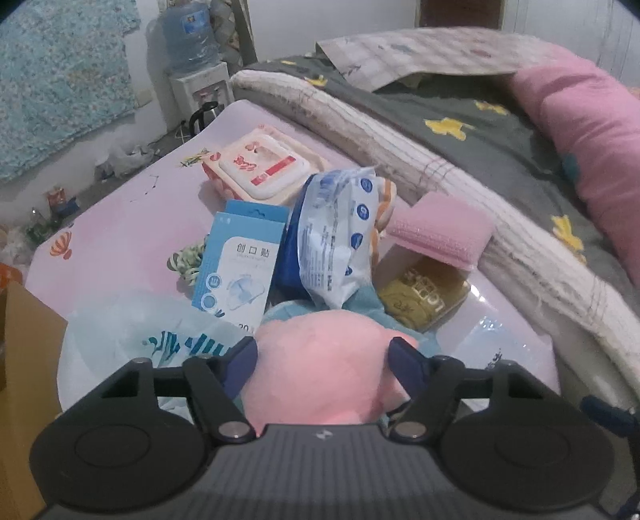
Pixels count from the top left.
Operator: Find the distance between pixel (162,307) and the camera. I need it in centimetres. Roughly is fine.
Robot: Roughly 20 cm.
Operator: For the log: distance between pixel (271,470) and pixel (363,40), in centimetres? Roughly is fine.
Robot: Around 78 cm, point to point.
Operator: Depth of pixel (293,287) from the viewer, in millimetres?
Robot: It's roughly 264 mm from the lens.
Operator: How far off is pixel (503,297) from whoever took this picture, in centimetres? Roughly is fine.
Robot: It's roughly 27 cm from the lens.
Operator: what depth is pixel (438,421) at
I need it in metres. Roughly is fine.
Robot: I'd say 0.06 m.
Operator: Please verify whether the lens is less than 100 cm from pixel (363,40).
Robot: yes
